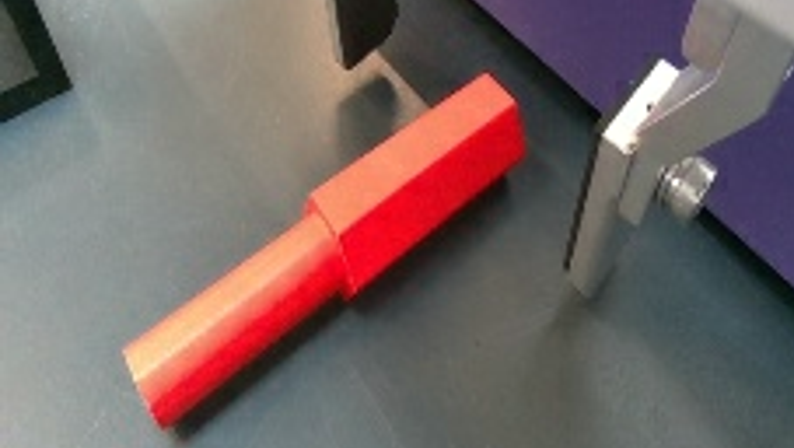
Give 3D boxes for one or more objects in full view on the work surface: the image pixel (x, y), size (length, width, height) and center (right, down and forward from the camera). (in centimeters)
1. red plastic peg: [383, 204]; [9.7, 1.7, 2.0]; [-1.1, 0.6, 13.1] cm

